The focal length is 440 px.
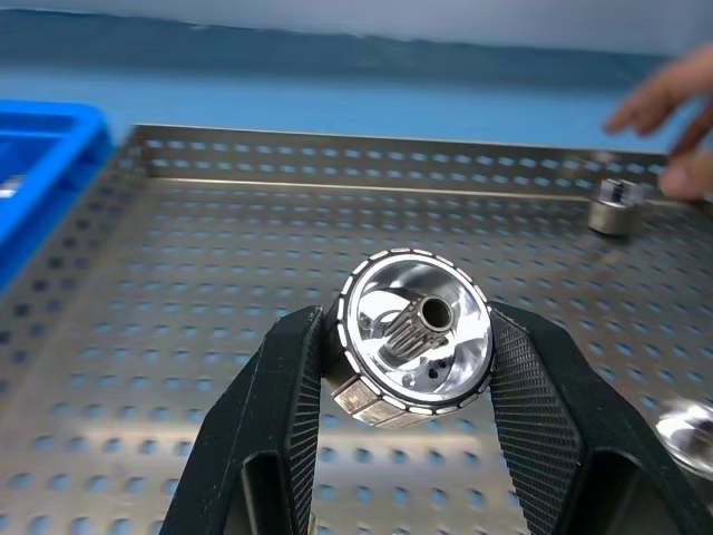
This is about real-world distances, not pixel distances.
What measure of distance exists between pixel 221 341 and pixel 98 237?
10.5cm

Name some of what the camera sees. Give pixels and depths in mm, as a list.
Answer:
- steel tray [168, 289]: 256 mm
- metal rollers [414, 336]: 90 mm

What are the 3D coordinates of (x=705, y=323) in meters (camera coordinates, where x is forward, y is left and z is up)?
(0.257, -0.211, -0.034)

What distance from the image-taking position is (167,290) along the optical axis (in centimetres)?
25.6

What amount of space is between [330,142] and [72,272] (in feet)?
0.60

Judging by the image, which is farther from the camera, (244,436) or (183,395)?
(183,395)

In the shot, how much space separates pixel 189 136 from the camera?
1.010 feet

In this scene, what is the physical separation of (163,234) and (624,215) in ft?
1.04

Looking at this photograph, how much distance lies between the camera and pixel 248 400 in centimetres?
6.9

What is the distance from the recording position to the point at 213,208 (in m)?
0.31

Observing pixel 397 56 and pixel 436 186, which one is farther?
pixel 397 56

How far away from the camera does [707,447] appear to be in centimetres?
19.5

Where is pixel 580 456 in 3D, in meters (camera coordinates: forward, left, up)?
(0.060, -0.032, -0.026)

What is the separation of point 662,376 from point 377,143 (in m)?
0.22

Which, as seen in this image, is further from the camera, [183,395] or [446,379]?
[183,395]

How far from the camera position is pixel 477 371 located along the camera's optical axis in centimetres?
9.0

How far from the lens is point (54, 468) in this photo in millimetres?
183

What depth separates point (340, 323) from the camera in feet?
0.30
